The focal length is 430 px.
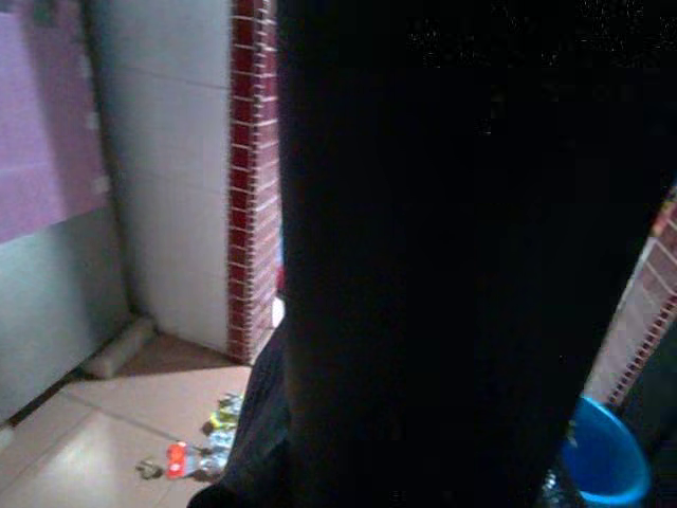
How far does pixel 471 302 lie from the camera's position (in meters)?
0.06

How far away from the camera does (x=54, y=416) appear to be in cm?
98.4

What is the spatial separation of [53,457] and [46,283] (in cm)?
36.9

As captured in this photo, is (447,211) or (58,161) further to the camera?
(58,161)

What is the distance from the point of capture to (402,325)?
63mm

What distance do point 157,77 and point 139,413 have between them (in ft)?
2.52

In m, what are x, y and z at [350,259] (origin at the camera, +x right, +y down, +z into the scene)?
(0.002, 0.002, 0.060)

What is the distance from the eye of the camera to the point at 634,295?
3.120 feet

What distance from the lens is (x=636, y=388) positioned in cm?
90.6

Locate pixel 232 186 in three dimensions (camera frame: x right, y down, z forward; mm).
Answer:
(-239, -139, 973)

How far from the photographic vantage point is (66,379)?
1.07 meters

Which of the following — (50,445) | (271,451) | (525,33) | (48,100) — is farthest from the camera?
(50,445)

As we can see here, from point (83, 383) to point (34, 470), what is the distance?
0.726 ft

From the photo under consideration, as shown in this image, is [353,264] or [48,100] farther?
[48,100]

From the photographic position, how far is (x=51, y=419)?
978mm

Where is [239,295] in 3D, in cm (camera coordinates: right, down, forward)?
(-25.3, 12.2, 110.6)

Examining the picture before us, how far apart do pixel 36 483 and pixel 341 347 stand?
1096 millimetres

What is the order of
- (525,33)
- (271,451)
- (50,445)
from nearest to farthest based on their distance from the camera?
(525,33) → (271,451) → (50,445)

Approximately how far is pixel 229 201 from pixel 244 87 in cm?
26.0

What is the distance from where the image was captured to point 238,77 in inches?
33.72

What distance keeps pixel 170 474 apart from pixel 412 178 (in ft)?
3.39

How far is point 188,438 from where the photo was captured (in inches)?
38.37

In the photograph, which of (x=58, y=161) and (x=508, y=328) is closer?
(x=508, y=328)
